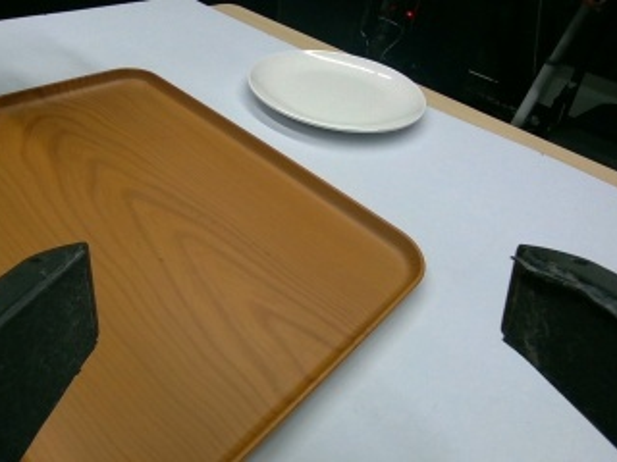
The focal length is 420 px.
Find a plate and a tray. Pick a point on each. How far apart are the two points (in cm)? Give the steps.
Plate: pixel (334, 91), depth ≈ 49.3 cm
Tray: pixel (251, 272), depth ≈ 27.6 cm
Difference across the image ≈ 21.3 cm
Depth difference = 49.3 - 27.6 = 21.7 cm
Straight-line distance = √(difference across the image² + depth difference²) = √(21.3² + 21.7²) = 30.4 cm
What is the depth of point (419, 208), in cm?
34.9
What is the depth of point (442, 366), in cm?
24.3
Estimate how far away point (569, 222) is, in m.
0.357
